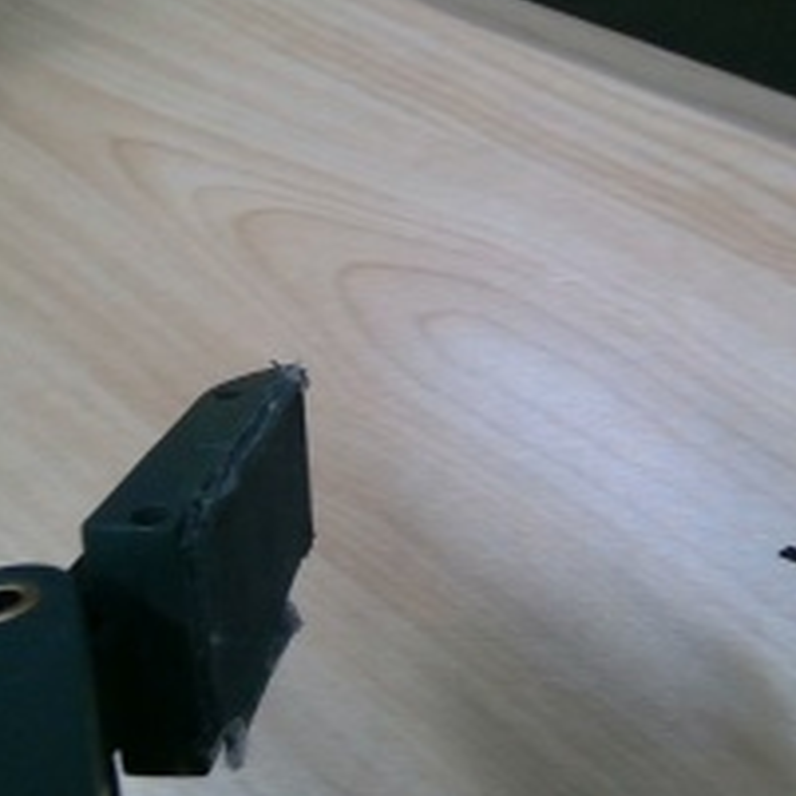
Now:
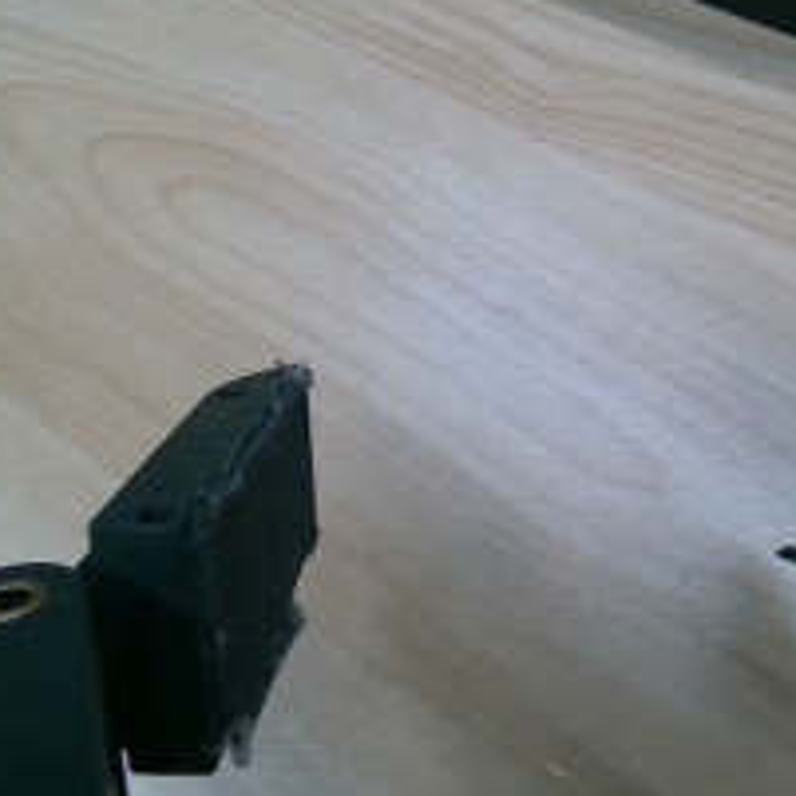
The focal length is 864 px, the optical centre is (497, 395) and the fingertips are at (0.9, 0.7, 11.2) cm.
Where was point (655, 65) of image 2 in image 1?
out of view
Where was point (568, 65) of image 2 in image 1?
out of view
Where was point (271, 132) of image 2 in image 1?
[522, 267]
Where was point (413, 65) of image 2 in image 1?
[659, 205]
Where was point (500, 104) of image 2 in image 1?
[753, 248]
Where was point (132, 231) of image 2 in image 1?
[392, 360]
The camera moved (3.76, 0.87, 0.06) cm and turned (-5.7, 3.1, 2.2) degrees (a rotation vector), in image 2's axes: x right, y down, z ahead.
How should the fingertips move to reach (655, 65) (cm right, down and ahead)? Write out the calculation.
In image 1: out of view, so can't triangulate
Estimated depth ≈ 16.4 cm
Right of the camera = (x − centre x) × depth / focal length = (655 − 497) × 16.4 / 864 = 3.0 cm
Down from the camera = (y − centre y) × depth / focal length = (65 − 395) × 16.4 / 864 = -6.3 cm
Offset = (right, down, depth) − fingertips = (3.0, -6.3, 16.4) − (0.9, 0.7, 11.2) = (2.1, -7.0, 5.2) cm
Between the fingers? no
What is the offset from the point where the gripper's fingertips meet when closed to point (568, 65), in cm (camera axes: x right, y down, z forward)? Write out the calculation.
In image 1: out of view, so can't triangulate
Estimated depth ≈ 16.6 cm
Right of the camera = (x − centre x) × depth / focal length = (568 − 497) × 16.6 / 864 = 1.4 cm
Down from the camera = (y − centre y) × depth / focal length = (65 − 395) × 16.6 / 864 = -6.3 cm
Offset = (right, down, depth) − fingertips = (1.4, -6.3, 16.6) − (0.9, 0.7, 11.2) = (0.5, -7.0, 5.4) cm
Between the fingers? no
